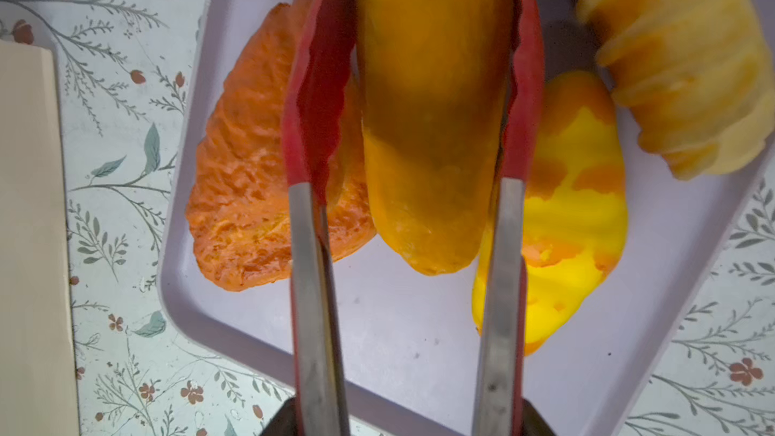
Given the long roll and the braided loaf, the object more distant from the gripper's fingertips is the braided loaf.
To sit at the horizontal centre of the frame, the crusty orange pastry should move right.
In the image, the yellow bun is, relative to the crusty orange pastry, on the right.
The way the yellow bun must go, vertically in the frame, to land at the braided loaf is up.
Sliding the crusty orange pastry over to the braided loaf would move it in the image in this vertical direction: up.
